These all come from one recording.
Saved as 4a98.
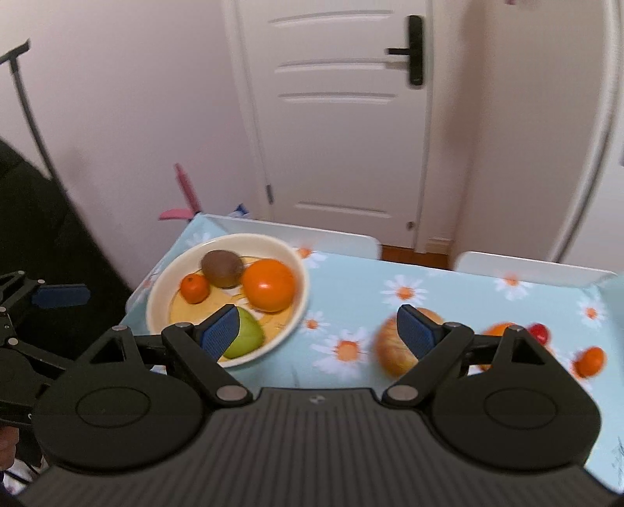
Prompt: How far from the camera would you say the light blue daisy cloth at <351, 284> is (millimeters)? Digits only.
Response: 354

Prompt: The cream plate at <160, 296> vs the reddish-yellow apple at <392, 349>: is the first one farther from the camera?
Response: yes

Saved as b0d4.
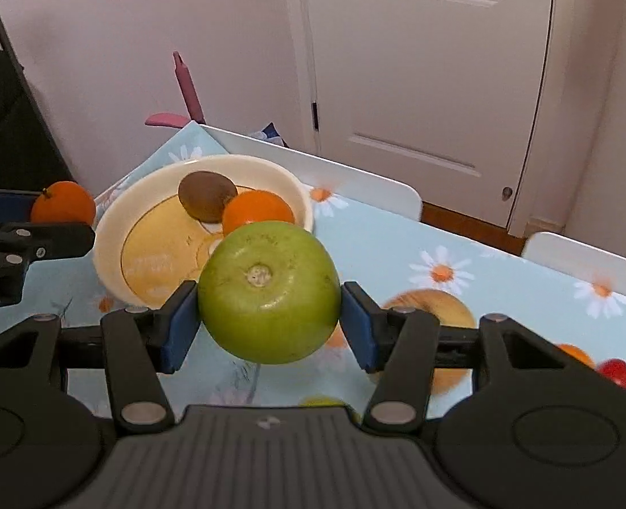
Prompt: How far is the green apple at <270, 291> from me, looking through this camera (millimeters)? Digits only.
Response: 123

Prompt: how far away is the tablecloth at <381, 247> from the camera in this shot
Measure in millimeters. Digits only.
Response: 375

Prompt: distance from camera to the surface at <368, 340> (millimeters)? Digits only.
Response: 106

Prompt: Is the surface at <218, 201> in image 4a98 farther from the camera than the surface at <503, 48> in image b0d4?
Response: yes

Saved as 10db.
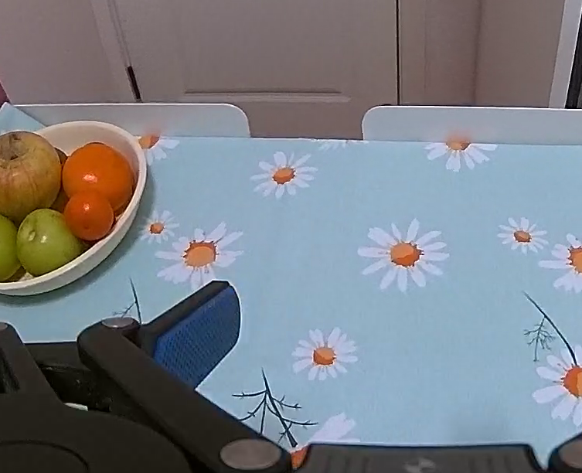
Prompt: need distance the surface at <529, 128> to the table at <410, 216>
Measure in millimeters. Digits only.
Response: 137

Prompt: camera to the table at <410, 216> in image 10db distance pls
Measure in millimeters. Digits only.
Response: 438

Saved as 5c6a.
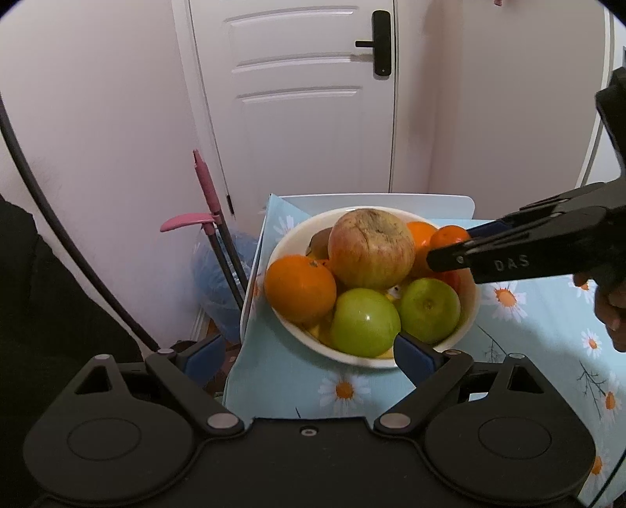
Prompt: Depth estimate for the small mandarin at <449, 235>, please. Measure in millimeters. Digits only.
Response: 206

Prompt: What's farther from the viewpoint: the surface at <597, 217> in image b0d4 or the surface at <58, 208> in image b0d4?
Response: surface at <597, 217> in image b0d4

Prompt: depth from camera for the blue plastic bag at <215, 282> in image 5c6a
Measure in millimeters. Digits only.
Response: 881

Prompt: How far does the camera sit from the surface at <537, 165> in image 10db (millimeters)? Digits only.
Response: 453

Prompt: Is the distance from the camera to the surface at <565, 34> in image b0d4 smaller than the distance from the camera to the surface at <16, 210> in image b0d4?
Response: no

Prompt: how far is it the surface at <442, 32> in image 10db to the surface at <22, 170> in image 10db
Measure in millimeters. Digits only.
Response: 1148

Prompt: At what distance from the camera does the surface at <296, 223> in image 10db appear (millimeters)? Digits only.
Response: 449

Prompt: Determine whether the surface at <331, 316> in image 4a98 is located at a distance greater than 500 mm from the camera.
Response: no

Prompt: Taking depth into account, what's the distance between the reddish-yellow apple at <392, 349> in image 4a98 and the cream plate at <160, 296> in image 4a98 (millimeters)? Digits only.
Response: 281

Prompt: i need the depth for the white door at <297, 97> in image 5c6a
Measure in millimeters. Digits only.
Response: 996

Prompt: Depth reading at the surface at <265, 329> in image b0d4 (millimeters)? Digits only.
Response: 122

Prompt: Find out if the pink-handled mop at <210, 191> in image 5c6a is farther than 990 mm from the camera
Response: no

